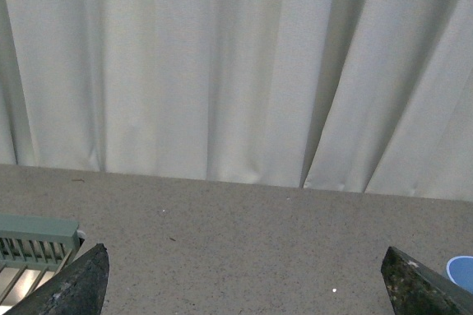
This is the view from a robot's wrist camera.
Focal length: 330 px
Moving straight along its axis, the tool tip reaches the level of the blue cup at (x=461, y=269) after 18.7 cm.
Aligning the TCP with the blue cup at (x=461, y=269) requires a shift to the right.
